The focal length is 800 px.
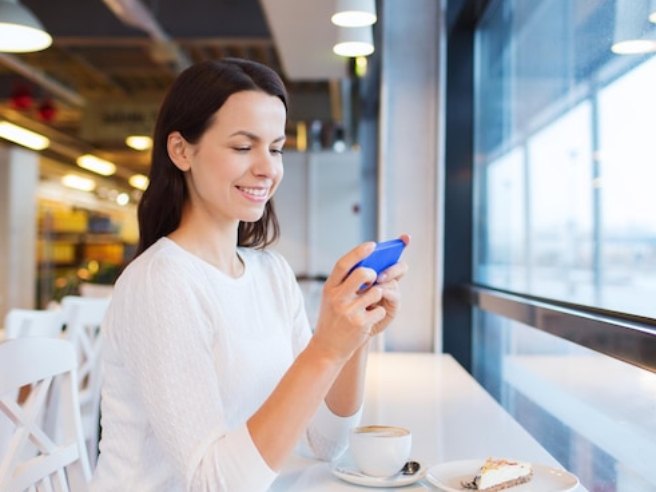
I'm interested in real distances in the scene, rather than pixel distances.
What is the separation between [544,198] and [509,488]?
4.13 feet

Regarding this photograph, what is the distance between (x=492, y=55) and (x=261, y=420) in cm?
240

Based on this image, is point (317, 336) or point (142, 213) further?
point (142, 213)

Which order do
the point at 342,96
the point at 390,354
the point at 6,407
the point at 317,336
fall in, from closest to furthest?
the point at 317,336, the point at 6,407, the point at 390,354, the point at 342,96

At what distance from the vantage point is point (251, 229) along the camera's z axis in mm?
1653

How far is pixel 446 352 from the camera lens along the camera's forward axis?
333cm

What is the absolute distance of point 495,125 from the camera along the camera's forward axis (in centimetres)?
309

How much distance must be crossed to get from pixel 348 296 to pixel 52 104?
795 centimetres

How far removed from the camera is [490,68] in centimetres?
320

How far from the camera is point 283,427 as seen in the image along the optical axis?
111 cm

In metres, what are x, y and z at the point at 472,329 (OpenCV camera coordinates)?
(0.59, 0.34, 3.27)

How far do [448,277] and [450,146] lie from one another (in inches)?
21.6

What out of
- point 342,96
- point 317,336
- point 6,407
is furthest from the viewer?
point 342,96

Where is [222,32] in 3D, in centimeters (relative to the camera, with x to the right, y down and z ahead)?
(-87, -176, 657)

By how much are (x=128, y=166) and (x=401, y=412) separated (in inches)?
501

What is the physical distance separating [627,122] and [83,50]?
770 centimetres

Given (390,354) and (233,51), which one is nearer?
(390,354)

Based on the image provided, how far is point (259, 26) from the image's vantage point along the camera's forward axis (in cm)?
657

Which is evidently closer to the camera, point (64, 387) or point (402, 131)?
point (64, 387)

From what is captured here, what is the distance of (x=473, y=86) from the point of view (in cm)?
338

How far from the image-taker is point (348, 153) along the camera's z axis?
802cm

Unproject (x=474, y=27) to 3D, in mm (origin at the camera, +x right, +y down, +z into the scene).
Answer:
(610, -906, 3323)

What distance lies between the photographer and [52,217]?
1108cm
